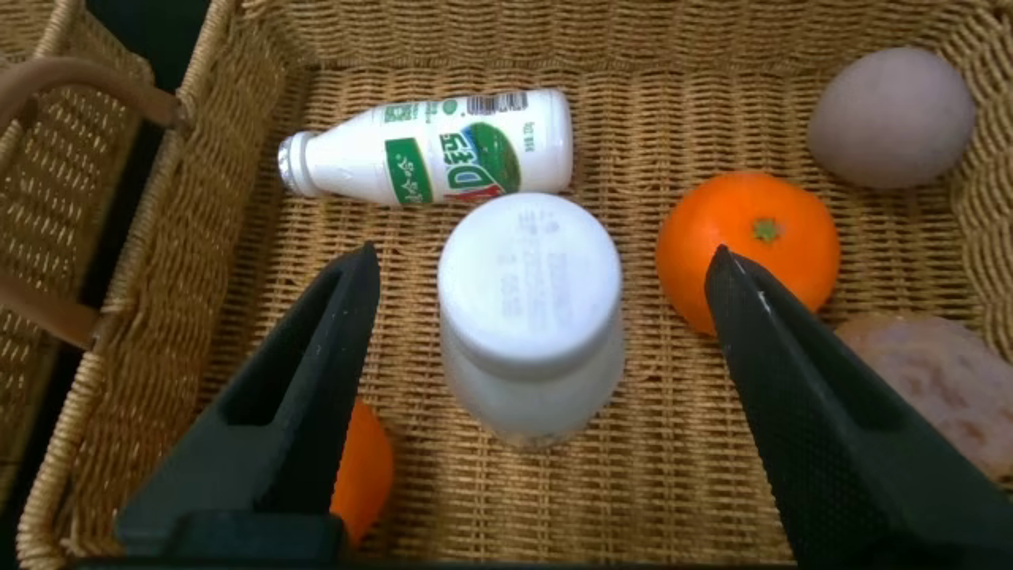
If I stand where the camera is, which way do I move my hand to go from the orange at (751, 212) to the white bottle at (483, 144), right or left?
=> left
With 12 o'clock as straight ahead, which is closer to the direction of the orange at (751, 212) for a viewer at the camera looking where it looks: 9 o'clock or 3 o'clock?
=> 3 o'clock
